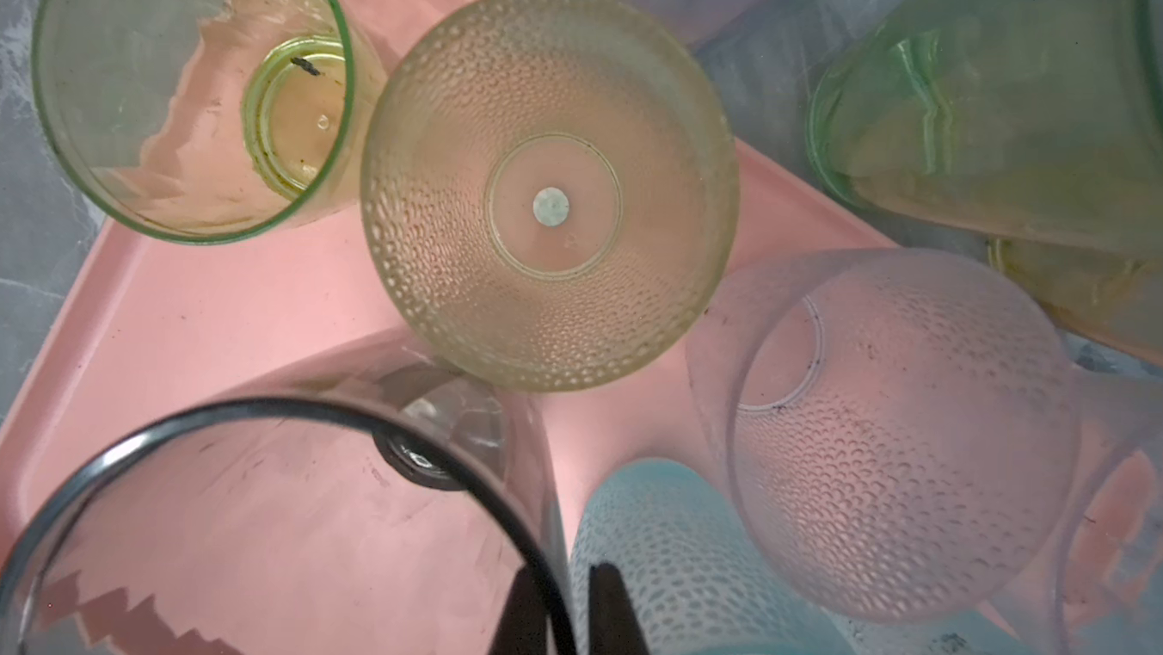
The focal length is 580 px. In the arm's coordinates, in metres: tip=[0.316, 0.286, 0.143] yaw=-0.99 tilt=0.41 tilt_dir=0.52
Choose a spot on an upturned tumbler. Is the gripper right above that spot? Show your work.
Upturned tumbler: pixel (549, 188)
Spot straight below the gripper: (583, 599)
Error right in the picture ≈ -0.007 m
Error up in the picture ≈ 0.064 m
Picture right, in the arm's axes = (cos(yaw), sin(yaw)) = (cos(-0.99), sin(-0.99)) = (0.549, -0.836)
Picture up, in the arm's axes = (-sin(yaw), cos(yaw)) = (0.836, 0.549)
Move = error right × picture right + error up × picture up = -0.007 × (0.549, -0.836) + 0.064 × (0.836, 0.549) = (0.050, 0.041) m
Goal = tip + move = (0.316, 0.286) + (0.050, 0.041) = (0.366, 0.327) m
Distance to move = √(0.050² + 0.041²) = 0.065 m
Lined up (within 0.02 m)? 0.065 ≥ 0.02, so no
